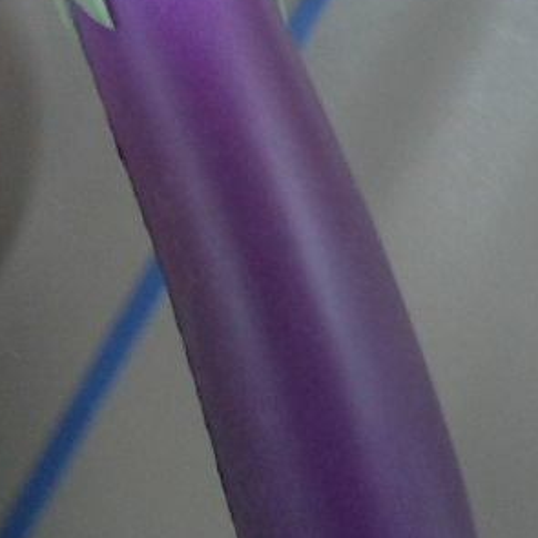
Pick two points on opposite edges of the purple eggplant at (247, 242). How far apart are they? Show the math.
Real span ≈ 2.6 cm
Edges: (163, 269), (363, 205)
Span in the image = √((363 - 163)² + (269 - 205)²) = 210 px
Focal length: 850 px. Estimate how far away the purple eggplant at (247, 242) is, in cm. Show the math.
Distance from the camera = focal length · real span / span in the image = 850 · 2.6 / 210 = 10.5 cm
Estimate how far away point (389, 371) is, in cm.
10.0
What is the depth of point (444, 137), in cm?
30.5
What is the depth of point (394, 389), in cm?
9.9
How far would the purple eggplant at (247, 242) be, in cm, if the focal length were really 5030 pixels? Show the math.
Distance from the camera = focal length · real span / span in the image = 5030 · 2.6 / 210 = 62.3 cm
